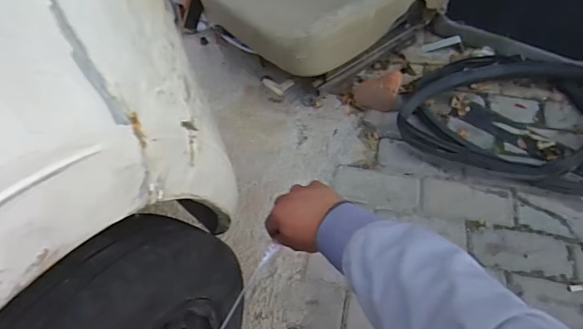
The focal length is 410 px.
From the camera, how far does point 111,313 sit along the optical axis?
0.376 m

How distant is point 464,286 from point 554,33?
1.050 meters

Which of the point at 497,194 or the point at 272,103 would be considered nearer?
the point at 497,194

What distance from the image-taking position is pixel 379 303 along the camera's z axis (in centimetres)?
38.9

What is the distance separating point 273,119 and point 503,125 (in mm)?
585

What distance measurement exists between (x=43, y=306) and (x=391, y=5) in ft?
3.121

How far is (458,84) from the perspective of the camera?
1094 mm

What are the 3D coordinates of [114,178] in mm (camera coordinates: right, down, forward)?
(-119, 10, 276)

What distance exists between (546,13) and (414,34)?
346mm

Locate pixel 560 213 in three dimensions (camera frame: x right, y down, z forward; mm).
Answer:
(591, 108, 898)

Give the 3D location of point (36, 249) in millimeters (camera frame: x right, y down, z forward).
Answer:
(-140, 47, 225)

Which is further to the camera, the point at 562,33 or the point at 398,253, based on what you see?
the point at 562,33

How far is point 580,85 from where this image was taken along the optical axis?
1.090 meters

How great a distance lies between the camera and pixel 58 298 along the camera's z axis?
341 millimetres

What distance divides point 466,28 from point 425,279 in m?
1.057

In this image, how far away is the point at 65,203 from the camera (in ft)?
0.787

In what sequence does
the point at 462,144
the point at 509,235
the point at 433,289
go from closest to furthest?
1. the point at 433,289
2. the point at 509,235
3. the point at 462,144

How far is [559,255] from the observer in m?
0.839

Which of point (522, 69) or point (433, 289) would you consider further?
point (522, 69)

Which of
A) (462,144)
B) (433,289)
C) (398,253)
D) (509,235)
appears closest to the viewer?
(433,289)

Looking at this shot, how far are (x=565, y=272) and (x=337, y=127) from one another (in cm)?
59.2

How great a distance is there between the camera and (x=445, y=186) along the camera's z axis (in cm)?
95.2

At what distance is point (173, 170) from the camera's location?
0.353 m
